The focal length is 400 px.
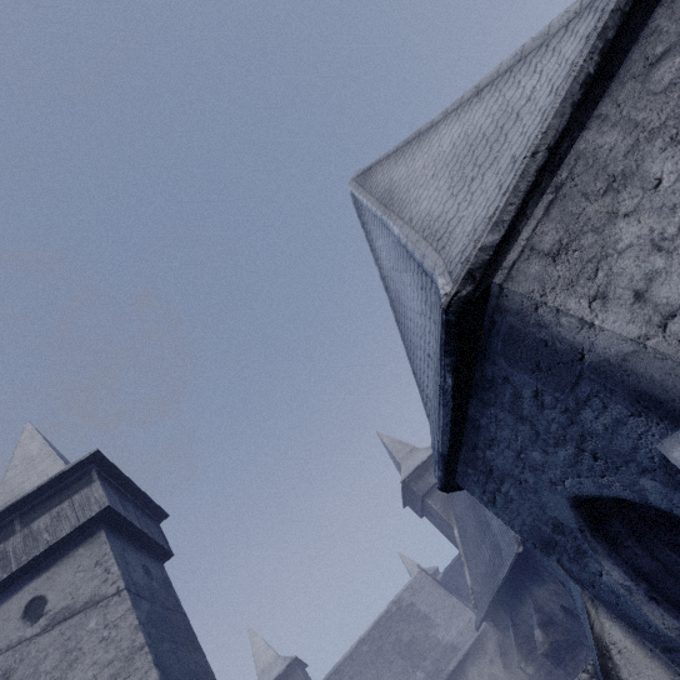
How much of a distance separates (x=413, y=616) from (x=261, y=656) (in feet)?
41.6

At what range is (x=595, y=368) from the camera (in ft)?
8.16

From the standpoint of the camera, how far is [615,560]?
334 cm

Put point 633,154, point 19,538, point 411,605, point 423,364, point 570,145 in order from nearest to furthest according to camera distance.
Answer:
point 633,154 → point 570,145 → point 423,364 → point 19,538 → point 411,605

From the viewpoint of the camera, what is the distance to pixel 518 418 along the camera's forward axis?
323cm

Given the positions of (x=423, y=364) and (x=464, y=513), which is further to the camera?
(x=464, y=513)

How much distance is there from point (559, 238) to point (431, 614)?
37.1 metres

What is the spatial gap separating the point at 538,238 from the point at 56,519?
1174cm

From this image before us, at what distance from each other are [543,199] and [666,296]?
37.3 inches

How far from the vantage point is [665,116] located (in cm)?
233

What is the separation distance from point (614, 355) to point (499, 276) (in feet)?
2.71

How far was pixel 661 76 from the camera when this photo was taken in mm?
2378

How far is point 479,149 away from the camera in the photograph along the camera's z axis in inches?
147

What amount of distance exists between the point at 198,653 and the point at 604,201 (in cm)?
1262

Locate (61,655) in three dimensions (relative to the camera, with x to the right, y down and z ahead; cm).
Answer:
(-551, 624, 802)

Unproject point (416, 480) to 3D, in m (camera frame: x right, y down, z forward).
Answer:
(5.33, 9.64, 27.85)

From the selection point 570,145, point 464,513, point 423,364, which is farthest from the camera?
point 464,513

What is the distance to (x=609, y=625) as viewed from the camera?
358cm

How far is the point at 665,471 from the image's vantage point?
8.14 feet

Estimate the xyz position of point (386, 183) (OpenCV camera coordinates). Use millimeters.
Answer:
(695, -2320, 5842)

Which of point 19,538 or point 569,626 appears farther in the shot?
point 569,626

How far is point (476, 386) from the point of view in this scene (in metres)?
3.42

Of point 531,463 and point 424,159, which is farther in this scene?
point 424,159
